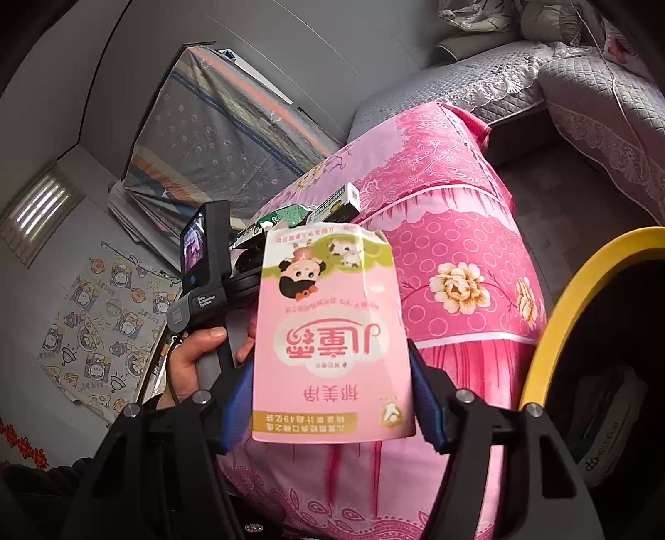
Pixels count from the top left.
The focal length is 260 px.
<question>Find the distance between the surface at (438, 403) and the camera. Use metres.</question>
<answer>Roughly 0.074 metres from the viewpoint.</answer>
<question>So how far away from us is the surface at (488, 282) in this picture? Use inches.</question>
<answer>I'd estimate 7.0 inches.</answer>
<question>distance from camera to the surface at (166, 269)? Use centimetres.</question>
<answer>Its depth is about 242.0 centimetres.</answer>
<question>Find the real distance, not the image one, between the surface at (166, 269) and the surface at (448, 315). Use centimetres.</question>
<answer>About 298.0 centimetres, straight-line.</answer>
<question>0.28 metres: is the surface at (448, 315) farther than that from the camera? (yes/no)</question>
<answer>no</answer>
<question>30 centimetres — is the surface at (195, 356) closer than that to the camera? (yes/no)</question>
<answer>yes</answer>
